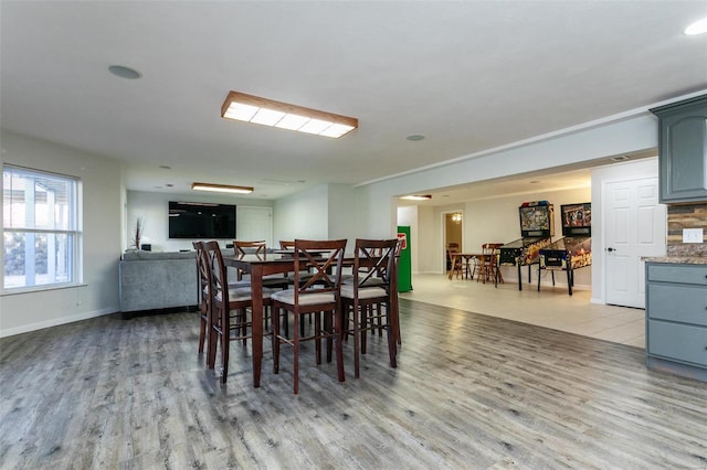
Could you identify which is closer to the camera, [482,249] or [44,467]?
[44,467]

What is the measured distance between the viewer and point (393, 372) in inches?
113

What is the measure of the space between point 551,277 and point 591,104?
6122 mm

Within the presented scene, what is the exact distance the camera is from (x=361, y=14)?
6.21 feet

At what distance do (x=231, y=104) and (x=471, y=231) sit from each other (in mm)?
8880

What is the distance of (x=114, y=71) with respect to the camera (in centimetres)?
252

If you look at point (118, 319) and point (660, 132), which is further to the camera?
point (118, 319)

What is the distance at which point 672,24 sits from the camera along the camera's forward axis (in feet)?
6.65

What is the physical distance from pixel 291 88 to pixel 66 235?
414cm

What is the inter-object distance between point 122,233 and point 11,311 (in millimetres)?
1858

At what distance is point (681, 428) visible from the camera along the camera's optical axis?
2008 mm

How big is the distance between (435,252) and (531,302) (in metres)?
5.72

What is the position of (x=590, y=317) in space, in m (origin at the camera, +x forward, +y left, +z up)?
(4.89, -3.25, -1.13)

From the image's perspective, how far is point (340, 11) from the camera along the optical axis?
6.12 feet

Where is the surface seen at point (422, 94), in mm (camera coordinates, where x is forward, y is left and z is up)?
(2951, -572, 1167)

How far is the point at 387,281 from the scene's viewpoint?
3201 millimetres

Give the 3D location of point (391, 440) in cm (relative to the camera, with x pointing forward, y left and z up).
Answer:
(190, -20, -110)

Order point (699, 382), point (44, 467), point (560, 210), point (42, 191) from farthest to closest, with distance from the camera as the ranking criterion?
point (560, 210) > point (42, 191) > point (699, 382) > point (44, 467)

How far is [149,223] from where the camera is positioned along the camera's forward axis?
8.77 m

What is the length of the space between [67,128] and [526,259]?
800 centimetres

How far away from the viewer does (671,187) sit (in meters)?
2.99

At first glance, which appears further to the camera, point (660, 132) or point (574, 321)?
point (574, 321)

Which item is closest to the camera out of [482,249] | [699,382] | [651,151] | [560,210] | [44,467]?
[44,467]
